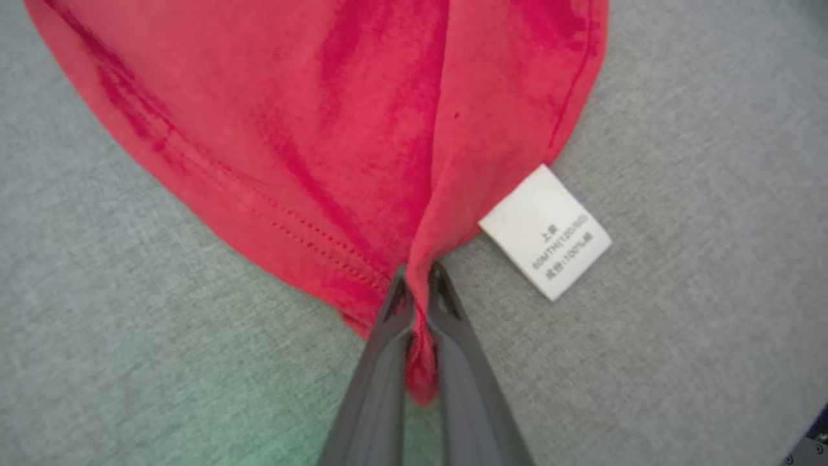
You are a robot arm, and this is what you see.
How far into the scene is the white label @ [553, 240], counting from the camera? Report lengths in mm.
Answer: 88 mm
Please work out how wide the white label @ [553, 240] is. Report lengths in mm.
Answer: 30 mm
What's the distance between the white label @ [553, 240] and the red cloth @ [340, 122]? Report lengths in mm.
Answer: 70 mm
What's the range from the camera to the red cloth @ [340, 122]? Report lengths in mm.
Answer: 96 mm
